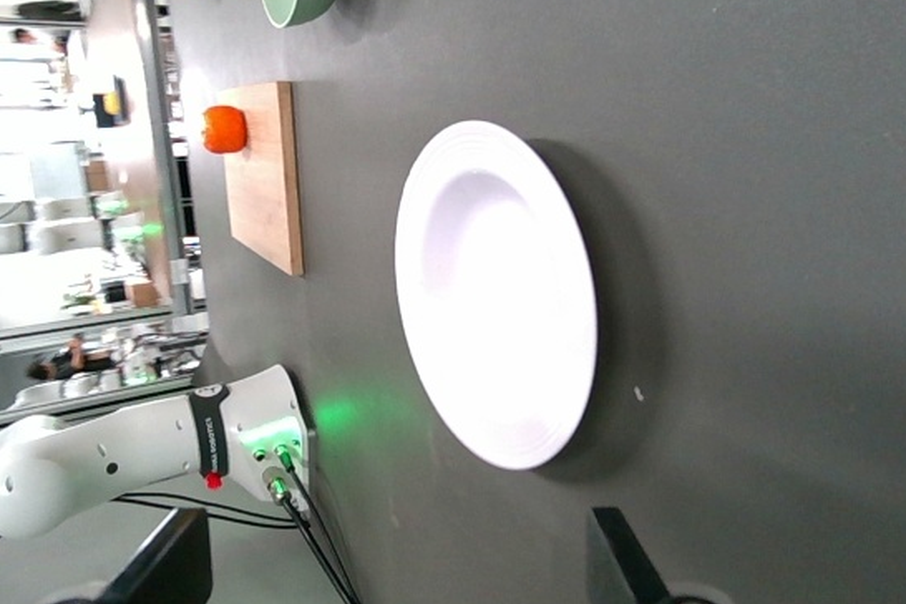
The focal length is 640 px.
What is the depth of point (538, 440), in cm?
37.7
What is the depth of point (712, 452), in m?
0.31
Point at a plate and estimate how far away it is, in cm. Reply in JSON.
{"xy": [495, 279], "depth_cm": 43.2}
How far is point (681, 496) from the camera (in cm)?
32.8
